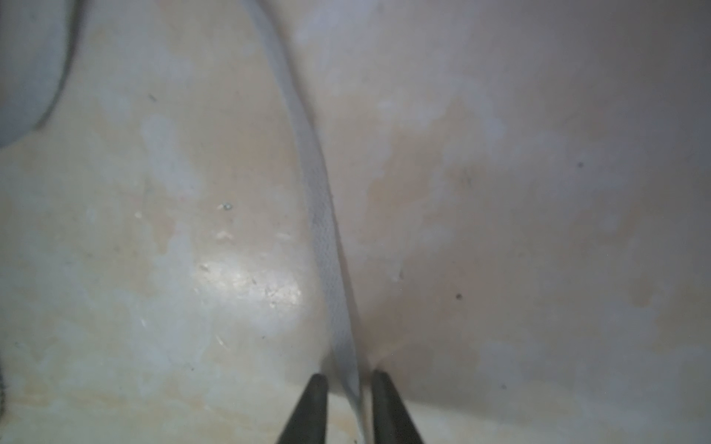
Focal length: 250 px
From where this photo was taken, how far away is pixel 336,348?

~0.091 m.

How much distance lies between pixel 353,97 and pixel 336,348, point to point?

~0.078 m.

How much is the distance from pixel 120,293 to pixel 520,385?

~0.150 m.

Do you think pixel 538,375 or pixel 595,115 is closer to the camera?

Pixel 595,115.

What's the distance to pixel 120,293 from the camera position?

~0.093 m.

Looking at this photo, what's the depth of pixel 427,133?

~0.069 m.

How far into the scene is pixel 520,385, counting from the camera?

~0.089 m.

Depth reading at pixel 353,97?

~0.068 m.

